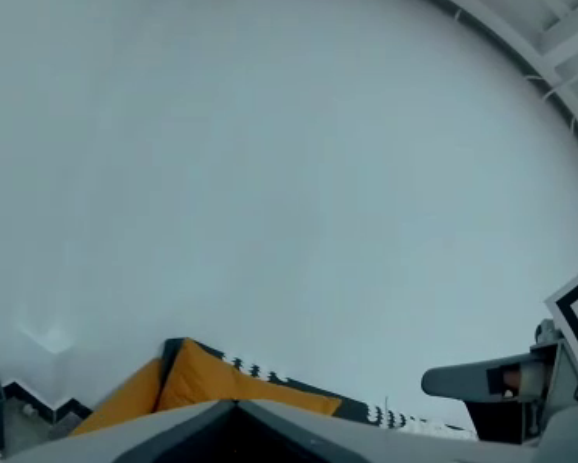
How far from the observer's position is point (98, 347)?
644mm

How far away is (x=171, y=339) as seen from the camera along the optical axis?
69.1 cm

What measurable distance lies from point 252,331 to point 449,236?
2.778ft

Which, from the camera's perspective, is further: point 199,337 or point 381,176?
point 381,176

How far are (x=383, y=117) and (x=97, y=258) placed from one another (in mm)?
1216

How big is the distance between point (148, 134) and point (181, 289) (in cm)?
59.9

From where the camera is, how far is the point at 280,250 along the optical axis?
0.79 m

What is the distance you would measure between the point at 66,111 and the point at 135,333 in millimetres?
879

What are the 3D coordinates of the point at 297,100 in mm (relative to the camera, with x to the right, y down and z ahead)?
(45, -490, 870)

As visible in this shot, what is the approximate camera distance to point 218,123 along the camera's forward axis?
2.683 ft

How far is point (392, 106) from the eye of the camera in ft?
3.03

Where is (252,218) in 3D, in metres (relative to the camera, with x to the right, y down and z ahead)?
(-0.121, -0.046, 0.792)

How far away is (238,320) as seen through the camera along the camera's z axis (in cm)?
74.1

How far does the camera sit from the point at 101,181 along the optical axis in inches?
28.76

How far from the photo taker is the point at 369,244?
838mm

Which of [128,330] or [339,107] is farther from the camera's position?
[339,107]

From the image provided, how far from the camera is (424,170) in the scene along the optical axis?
35.73 inches

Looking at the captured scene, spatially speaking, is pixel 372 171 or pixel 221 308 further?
pixel 372 171

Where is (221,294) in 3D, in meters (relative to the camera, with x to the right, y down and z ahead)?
(-0.225, 0.209, 0.745)

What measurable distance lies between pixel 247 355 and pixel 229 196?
0.56m

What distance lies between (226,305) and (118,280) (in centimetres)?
41.8
